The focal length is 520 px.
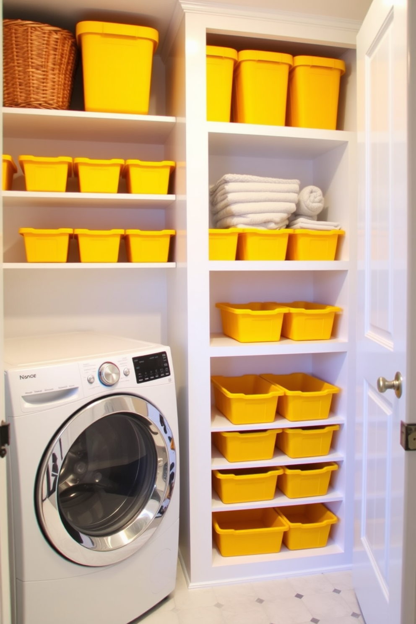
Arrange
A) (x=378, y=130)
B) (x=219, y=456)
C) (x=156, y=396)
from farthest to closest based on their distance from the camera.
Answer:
(x=219, y=456) → (x=156, y=396) → (x=378, y=130)

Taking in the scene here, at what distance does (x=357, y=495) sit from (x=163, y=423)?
0.76 m

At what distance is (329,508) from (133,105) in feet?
6.43

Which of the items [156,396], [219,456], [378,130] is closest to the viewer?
[378,130]

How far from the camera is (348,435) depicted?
2254mm

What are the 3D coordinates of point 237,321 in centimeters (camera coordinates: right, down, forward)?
(13, 4, 221)

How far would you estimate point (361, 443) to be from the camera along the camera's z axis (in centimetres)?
184

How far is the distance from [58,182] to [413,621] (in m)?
1.91

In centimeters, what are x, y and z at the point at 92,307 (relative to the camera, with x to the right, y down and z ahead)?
(-55, -2, 247)

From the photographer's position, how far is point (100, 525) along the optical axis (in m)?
1.85

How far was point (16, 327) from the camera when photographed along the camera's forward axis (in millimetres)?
2379

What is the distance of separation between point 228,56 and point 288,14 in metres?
0.28

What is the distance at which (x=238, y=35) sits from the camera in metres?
2.06

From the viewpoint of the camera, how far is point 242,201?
2.12m

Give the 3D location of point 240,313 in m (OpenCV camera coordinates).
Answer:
(0.14, 0.01, 2.17)

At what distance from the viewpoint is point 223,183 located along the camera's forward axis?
216cm

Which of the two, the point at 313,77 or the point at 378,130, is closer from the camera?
the point at 378,130

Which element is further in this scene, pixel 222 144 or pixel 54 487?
pixel 222 144

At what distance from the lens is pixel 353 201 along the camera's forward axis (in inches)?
86.4

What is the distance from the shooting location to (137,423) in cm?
189

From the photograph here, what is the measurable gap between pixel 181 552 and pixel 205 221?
1477 mm

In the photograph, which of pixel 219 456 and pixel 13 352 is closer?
pixel 13 352

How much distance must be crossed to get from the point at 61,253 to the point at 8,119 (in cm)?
55
